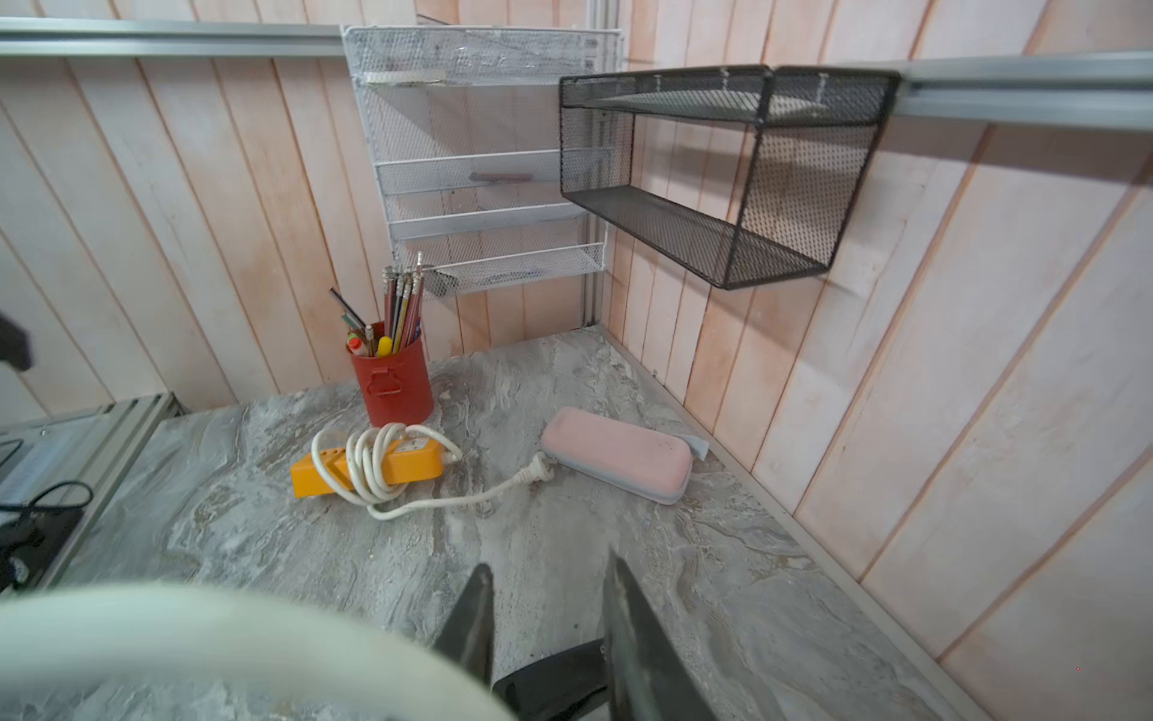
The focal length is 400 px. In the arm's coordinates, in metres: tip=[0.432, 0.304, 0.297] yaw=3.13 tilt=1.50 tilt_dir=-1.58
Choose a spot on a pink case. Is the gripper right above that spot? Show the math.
Pink case: pixel (617, 452)
Going straight down, the gripper lands: below the picture
Error right in the picture ≈ 0.068 m
Error up in the picture ≈ 0.293 m
Picture right, in the arm's axes = (cos(yaw), sin(yaw)) = (cos(3.13), sin(3.13)) = (-1.000, 0.012)
Picture up, in the arm's axes = (-sin(yaw), cos(yaw)) = (-0.012, -1.000)
Move = error right × picture right + error up × picture up = 0.068 × (-1.000, 0.012) + 0.293 × (-0.012, -1.000) = (-0.072, -0.292) m
New position = tip + move = (0.432, 0.304) + (-0.072, -0.292) = (0.360, 0.012) m
Distance to move = √((-0.072)² + (-0.292)²) = 0.301 m
Lined up (within 0.02 m)? 0.301 ≥ 0.02, so no
